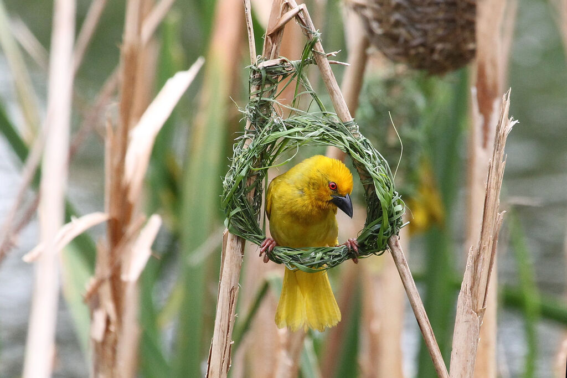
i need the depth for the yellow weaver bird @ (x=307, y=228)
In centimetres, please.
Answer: 61.8 centimetres
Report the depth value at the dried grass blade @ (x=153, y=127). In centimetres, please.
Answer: 56.7 centimetres
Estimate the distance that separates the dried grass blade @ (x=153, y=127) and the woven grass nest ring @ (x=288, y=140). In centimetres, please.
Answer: 9.4 centimetres
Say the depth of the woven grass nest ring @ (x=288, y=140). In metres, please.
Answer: 0.535 metres
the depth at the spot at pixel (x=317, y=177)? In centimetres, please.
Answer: 59.6 centimetres
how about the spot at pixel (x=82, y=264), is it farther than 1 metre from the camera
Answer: No
